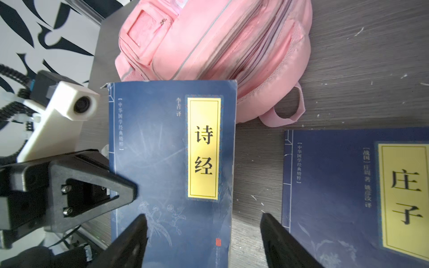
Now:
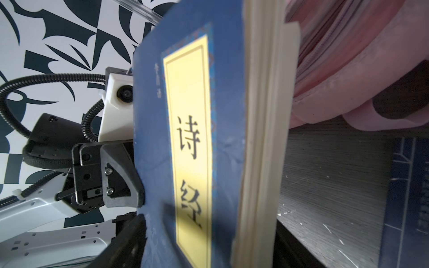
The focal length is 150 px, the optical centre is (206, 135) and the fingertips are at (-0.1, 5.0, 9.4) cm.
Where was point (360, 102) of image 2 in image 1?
[268, 108]
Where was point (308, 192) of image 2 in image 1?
[241, 174]
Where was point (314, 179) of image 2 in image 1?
[244, 163]
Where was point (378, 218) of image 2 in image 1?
[280, 182]
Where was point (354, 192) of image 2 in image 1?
[267, 168]
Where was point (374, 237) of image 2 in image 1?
[278, 194]
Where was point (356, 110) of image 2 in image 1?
[266, 113]
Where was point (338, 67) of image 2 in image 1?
[258, 83]
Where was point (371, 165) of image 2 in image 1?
[274, 149]
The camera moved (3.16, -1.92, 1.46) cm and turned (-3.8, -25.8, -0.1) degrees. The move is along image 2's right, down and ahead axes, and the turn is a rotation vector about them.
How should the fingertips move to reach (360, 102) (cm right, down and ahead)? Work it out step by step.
In image 1: (268, 108)
Lens distortion: small
Corrected for the turn = (268, 108) rotated by (3.8, 25.8, 0.1) degrees = (377, 85)
Parallax in x = 377 - 360 = 17 px
Pixels from centre = 377 - 206 = 171 px
Depth = (focal length * move right - pixels from centre * move ahead) / parallax = (150 * 3.16 - 171 * 1.46) / 17 = (474 - 249.66) / 17 = 224.34 / 17 = 13.2 cm
Right of the camera ≈ 13.6 cm
Down from the camera ≈ -2.7 cm
From the fingertips = (right, down, depth) - fingertips = (13.6, -2.7, 13.2) - (-0.1, 5.0, 9.4) = (13.7, -7.7, 3.8) cm
If I closed now, would that point be between the fingertips? no
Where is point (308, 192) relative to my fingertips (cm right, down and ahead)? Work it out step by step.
In image 1: (241, 174)
Lens distortion: small
Corrected for the turn = (241, 174) rotated by (3.8, 25.8, 0.1) degrees = (326, 172)
Parallax in y = 172 - 192 = -20 px
Pixels from centre = 172 - 135 = 37 px
Depth = (focal length * move down - pixels from centre * move ahead) / parallax = (150 * (-1.92) - 37 * 1.46) / (-20) = (-288 - 54.02) / (-20) = -342.02 / (-20) = 17.1 cm
Right of the camera ≈ 11.7 cm
Down from the camera ≈ 6.2 cm
From the fingertips = (right, down, depth) - fingertips = (11.7, 6.2, 17.1) - (-0.1, 5.0, 9.4) = (11.8, 1.2, 7.7) cm
If I closed now, would that point be between the fingertips? no
